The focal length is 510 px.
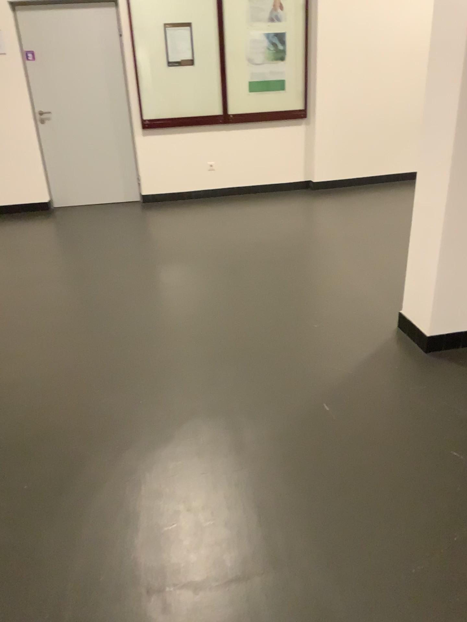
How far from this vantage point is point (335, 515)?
172 cm

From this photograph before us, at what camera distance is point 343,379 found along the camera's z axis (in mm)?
2449

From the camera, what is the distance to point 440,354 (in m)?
2.59

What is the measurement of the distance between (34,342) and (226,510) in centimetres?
169

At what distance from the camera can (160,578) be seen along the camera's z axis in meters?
1.53

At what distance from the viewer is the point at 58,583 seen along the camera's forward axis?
1532mm

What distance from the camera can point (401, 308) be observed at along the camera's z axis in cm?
277

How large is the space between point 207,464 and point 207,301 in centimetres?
150

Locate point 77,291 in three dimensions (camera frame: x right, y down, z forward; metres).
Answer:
(-1.09, -0.09, 3.60)

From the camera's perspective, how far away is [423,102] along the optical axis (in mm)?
2322

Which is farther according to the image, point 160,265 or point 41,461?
point 160,265

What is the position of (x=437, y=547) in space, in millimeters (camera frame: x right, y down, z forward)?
(637, 753, 1588)

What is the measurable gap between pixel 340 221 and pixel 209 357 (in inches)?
105

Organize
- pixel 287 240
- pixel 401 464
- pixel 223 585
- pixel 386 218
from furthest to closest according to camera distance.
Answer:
pixel 386 218 → pixel 287 240 → pixel 401 464 → pixel 223 585

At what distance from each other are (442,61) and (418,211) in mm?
664

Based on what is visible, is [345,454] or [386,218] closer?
[345,454]

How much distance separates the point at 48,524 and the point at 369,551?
1.06 meters

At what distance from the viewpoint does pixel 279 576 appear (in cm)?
152

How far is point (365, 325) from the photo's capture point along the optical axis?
2.92 metres

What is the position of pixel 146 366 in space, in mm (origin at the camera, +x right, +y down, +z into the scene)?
(-445, 323, 2633)

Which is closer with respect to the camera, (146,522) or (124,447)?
(146,522)

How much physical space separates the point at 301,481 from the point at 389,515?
32cm

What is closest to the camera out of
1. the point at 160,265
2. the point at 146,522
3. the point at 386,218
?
the point at 146,522
